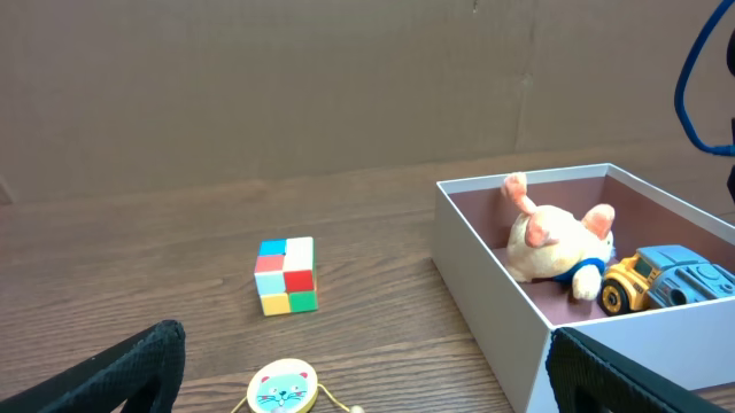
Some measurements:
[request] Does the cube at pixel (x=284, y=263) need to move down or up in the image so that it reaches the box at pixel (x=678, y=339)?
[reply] down
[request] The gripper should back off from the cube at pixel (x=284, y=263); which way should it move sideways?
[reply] right
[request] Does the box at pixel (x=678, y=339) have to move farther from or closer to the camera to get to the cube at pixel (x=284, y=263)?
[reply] farther
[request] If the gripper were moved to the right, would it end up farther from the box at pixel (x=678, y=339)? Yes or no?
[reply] no
